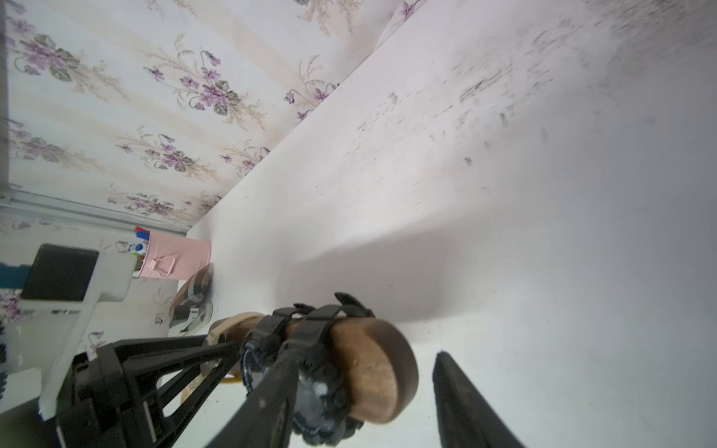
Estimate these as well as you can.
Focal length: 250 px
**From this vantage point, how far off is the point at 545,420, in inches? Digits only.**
5.9

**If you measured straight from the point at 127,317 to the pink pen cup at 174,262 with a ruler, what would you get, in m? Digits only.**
0.298

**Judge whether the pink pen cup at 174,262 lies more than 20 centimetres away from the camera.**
Yes

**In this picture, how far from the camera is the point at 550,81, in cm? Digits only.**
18.8

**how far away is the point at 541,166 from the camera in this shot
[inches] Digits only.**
7.1

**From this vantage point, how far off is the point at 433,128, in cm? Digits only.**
24.8

